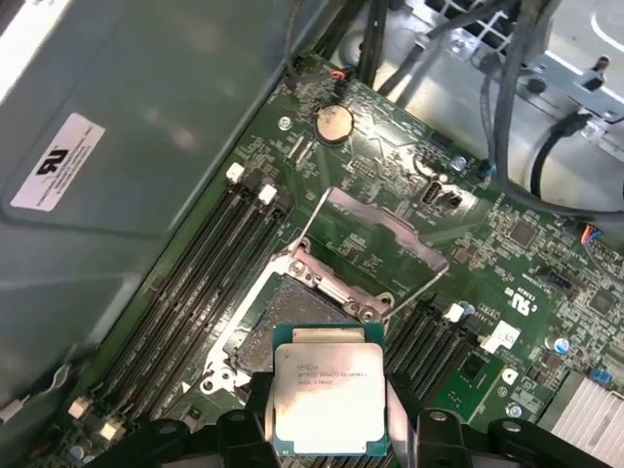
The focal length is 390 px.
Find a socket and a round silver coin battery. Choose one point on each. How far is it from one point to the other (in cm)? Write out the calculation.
Socket: pixel (288, 312), depth ≈ 21.2 cm
Round silver coin battery: pixel (334, 124), depth ≈ 21.3 cm
Offset in the image plane ≈ 10.7 cm
Depth offset = 21.3 - 21.2 = 0.1 cm
Straight-line distance = √(offset in the image plane² + depth offset²) = √(10.7² + 0.1²) = 10.7 cm
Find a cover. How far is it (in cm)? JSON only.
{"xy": [398, 226], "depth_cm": 21.6}
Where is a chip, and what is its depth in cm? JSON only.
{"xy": [327, 398], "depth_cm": 15.1}
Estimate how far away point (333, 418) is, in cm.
15.1
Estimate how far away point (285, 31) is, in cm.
19.3
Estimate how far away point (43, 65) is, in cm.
8.4
